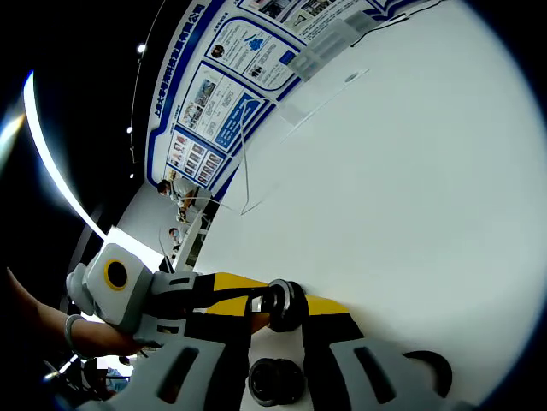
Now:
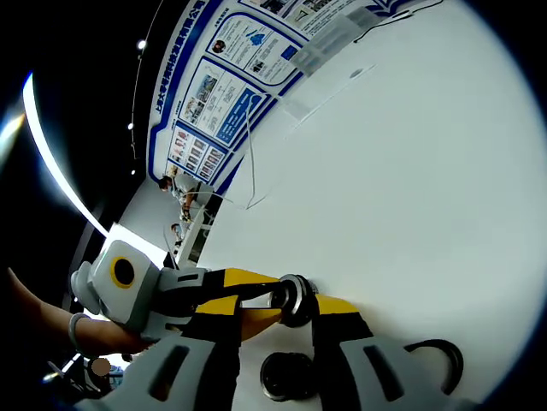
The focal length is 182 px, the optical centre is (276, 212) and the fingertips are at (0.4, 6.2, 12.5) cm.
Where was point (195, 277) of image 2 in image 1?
[186, 281]
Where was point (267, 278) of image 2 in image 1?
[256, 283]
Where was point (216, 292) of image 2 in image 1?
[207, 295]
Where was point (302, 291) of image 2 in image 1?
[290, 296]
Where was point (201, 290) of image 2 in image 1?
[192, 294]
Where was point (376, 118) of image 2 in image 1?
[369, 123]
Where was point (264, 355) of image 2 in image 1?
[252, 360]
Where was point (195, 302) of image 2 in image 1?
[187, 305]
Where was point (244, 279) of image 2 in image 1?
[233, 283]
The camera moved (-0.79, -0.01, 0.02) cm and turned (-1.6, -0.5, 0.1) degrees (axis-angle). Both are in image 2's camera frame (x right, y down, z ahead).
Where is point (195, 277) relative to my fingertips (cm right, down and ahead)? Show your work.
Match in image 1: (186, 281)
Lens distortion: too large to triangulate
Depth by eye ≈ 14.9 cm
Right of the camera ≈ -7.6 cm
Down from the camera ≈ 6.1 cm
From the fingertips = (right, down, depth) − fingertips = (-7.6, 6.1, 14.9) − (0.4, 6.2, 12.5) = (-8.0, -0.1, 2.4) cm
Would the fingertips close on that exact spot? no
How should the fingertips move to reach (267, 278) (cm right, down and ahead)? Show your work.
Match in image 1: (256, 283)
Lens distortion: small
Corrected for the turn = (256, 283) rotated by (1.6, 0.5, -0.1) degrees = (258, 277)
Shift in x = 258 − 267 = -9 px, too small to triangulate
Depth by eye ≈ 14.1 cm
Right of the camera ≈ -0.8 cm
Down from the camera ≈ 5.4 cm
From the fingertips = (right, down, depth) − fingertips = (-0.8, 5.4, 14.1) − (0.4, 6.2, 12.5) = (-1.2, -0.8, 1.6) cm
Would the fingertips close on that exact spot? no
